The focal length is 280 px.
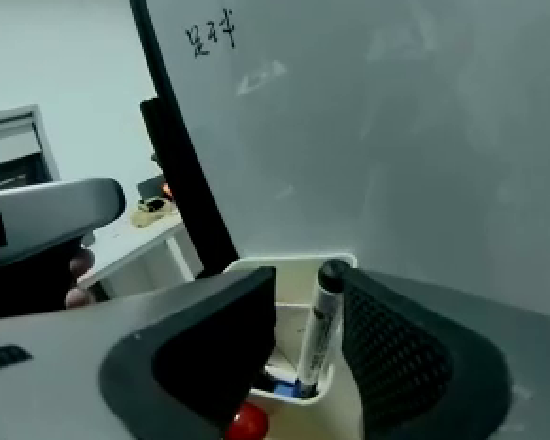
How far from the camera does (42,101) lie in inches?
66.20

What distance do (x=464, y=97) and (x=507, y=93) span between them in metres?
0.026

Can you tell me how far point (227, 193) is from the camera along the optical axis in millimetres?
246

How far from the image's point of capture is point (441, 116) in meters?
0.142

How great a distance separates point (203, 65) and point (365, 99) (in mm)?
130

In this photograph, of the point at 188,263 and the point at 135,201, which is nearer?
the point at 188,263

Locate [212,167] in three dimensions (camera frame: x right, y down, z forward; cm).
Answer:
(-5.4, -4.3, 24.0)

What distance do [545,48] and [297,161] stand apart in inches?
6.81

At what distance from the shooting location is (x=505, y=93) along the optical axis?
118 mm

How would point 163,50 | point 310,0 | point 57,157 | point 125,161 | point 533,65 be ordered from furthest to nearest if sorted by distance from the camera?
point 125,161 → point 57,157 → point 163,50 → point 310,0 → point 533,65

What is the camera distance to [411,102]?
0.146 metres

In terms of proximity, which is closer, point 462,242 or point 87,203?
point 87,203

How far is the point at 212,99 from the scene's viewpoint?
0.209 meters

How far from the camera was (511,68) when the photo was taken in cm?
11.0

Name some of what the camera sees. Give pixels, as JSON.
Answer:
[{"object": "whiteboard marker", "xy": [322, 338]}, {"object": "white plastic tray", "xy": [333, 410]}]

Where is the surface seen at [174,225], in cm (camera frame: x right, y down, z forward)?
(-61.0, 4.9, 176.0)

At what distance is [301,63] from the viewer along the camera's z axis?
0.164m

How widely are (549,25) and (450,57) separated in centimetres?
6.1
